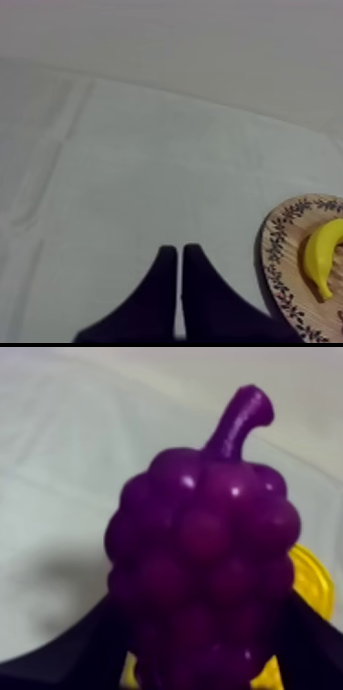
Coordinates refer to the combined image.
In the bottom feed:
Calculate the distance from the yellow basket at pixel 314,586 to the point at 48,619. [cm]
28.3

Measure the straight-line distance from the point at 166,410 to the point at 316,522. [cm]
25.8

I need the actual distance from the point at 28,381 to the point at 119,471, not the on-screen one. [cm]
19.2

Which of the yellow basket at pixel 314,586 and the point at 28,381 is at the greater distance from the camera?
point at 28,381

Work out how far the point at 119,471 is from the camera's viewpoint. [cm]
42.8

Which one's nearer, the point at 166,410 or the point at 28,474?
point at 28,474

